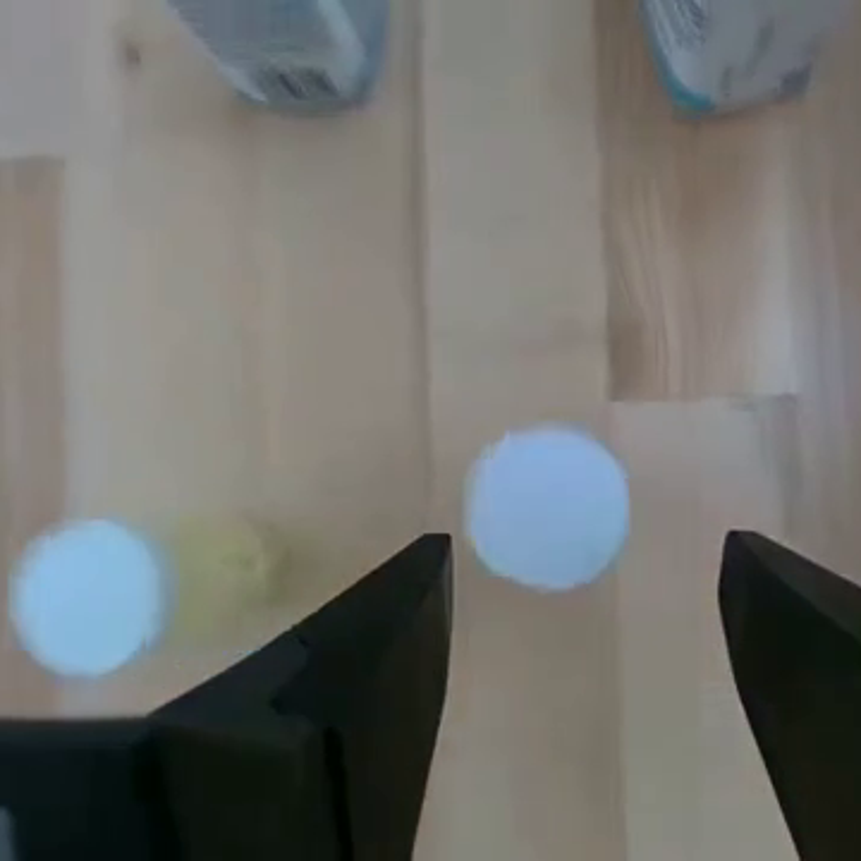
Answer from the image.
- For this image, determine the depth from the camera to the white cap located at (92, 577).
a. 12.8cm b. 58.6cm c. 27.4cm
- a
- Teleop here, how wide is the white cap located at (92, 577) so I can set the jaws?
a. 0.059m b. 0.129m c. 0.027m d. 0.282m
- c
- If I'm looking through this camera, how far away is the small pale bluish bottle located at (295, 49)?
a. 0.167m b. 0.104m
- a
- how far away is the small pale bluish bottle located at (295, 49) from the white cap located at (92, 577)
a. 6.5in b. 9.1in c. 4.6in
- c
